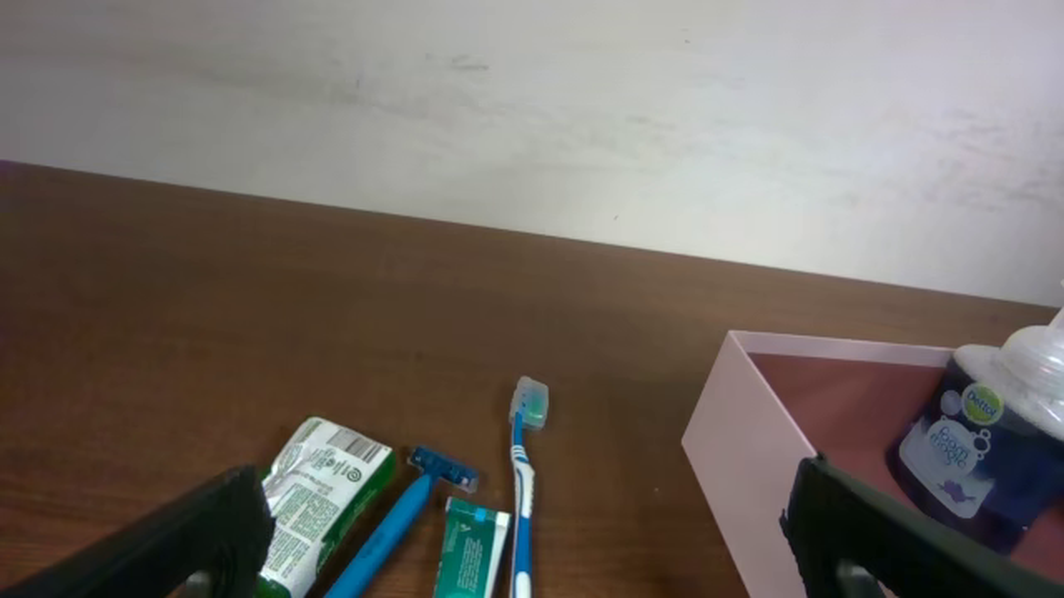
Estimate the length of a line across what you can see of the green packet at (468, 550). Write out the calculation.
Real size ≈ 2.8 cm
Opposite edges: (444, 547), (501, 555)
Apparent size = √((501 - 444)² + (555 - 547)²) = 58 px
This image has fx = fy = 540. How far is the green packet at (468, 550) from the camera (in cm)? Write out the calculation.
Distance = focal length · real size / apparent size = 540 · 2.8 / 58 = 26.1 cm
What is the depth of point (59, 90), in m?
0.544
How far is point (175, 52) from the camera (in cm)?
52.7
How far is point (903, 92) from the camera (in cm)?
56.0
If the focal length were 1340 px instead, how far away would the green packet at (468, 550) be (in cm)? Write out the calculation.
Distance = focal length · real size / apparent size = 1340 · 2.8 / 58 = 64.7 cm
